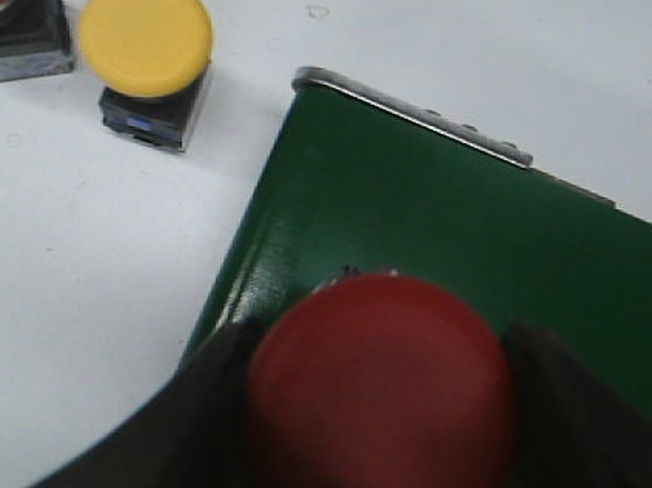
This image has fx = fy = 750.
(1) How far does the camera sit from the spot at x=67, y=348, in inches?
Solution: about 11.2 in
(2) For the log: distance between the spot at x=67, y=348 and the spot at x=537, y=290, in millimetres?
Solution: about 168 mm
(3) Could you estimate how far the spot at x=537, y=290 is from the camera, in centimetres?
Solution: about 23.8 cm
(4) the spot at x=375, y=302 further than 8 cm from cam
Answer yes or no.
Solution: yes
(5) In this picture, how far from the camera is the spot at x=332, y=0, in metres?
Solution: about 0.311 m
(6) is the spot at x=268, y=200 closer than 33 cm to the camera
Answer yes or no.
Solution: yes
